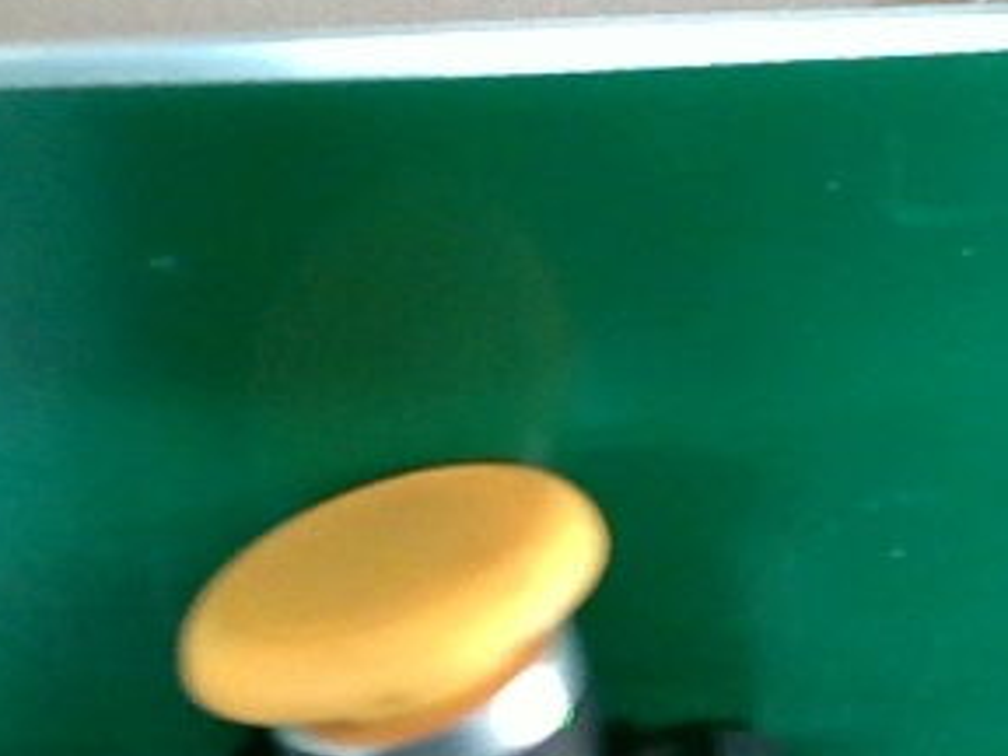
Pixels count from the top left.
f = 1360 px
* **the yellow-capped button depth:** 12.1 cm
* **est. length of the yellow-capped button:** 4.0 cm
